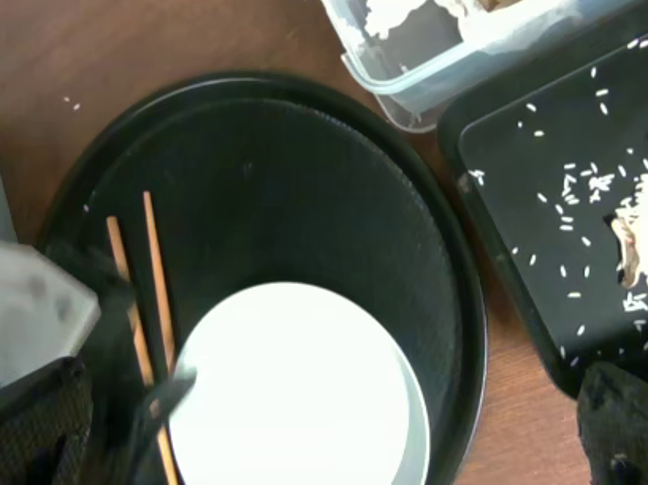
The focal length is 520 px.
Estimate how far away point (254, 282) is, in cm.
37.6
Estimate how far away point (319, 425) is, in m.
0.351
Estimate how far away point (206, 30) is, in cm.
40.9
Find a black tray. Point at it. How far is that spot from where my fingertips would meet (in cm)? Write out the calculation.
Where the fingertips would meet: at (330, 387), depth ≈ 9.5 cm
Black tray: at (298, 198), depth ≈ 36.9 cm
Forward = object depth − fingertip depth = 36.9 − 9.5 = 27.4 cm
Right of the fingertips ≈ -2.3 cm
Down from the fingertips ≈ -3.4 cm
Straight-line distance = √(forward² + right² + down²) = √(27.4² + (-2.3)² + (-3.4)²) = 27.7 cm
